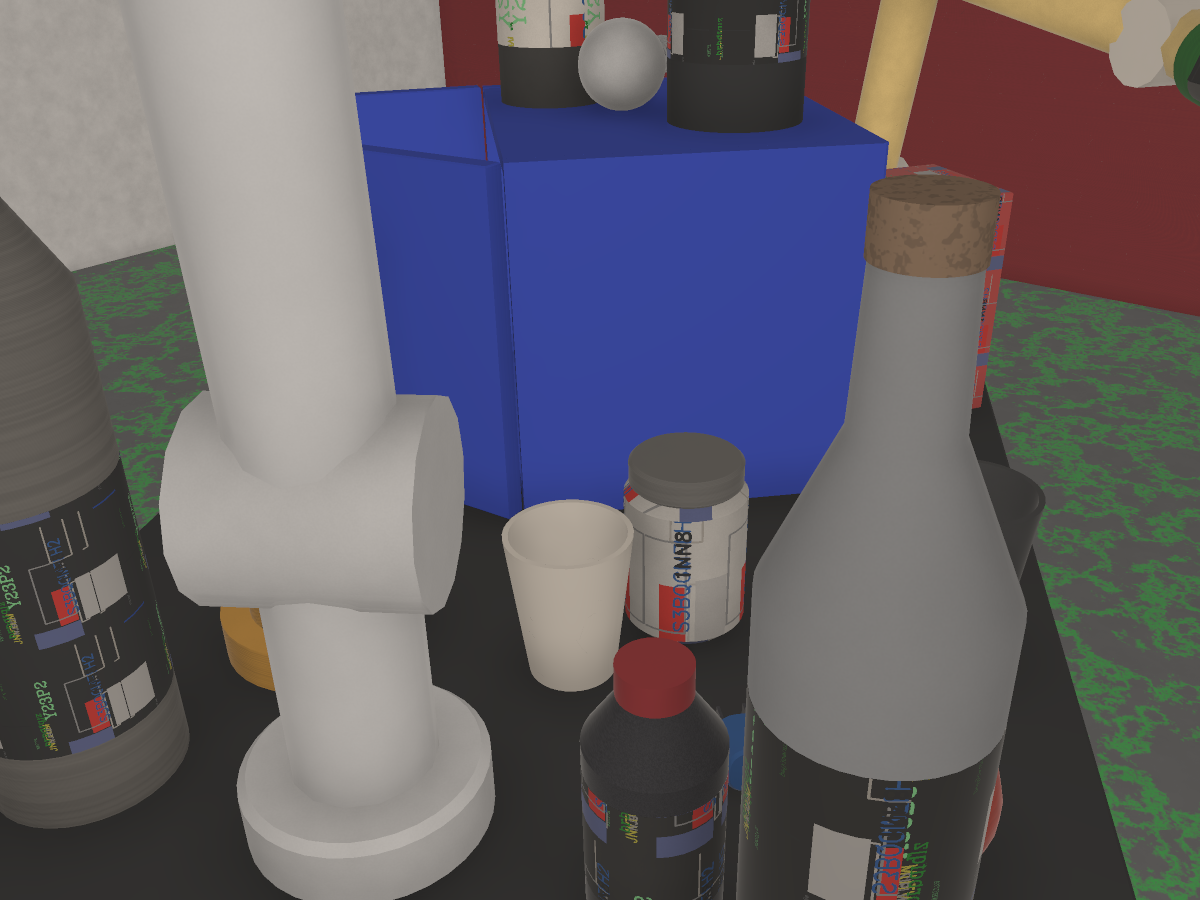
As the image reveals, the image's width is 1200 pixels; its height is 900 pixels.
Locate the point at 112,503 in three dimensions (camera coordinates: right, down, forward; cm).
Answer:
(-20.3, 2.2, 45.3)

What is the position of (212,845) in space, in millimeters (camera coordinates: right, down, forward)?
(-168, 172, 474)

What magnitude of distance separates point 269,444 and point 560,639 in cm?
21.8

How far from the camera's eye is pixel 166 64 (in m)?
0.307

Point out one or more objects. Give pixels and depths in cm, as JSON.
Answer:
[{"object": "bottle", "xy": [888, 594], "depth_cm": 27.8}, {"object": "cup", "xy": [573, 596], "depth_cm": 52.3}]

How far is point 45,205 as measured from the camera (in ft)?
11.722

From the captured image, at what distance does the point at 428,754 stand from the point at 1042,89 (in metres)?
3.229

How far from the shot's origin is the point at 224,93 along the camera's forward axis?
0.309 m

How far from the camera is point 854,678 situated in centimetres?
28.3

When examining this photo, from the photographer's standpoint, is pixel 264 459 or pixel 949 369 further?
pixel 264 459

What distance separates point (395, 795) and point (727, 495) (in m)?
0.218

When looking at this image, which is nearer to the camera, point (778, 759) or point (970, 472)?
point (970, 472)

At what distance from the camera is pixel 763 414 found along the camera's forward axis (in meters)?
0.705

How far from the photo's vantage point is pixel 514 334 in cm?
65.6

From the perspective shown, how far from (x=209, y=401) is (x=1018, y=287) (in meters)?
3.316

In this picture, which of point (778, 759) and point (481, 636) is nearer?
point (778, 759)

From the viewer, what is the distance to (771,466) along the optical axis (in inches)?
28.49

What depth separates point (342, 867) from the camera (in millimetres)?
429
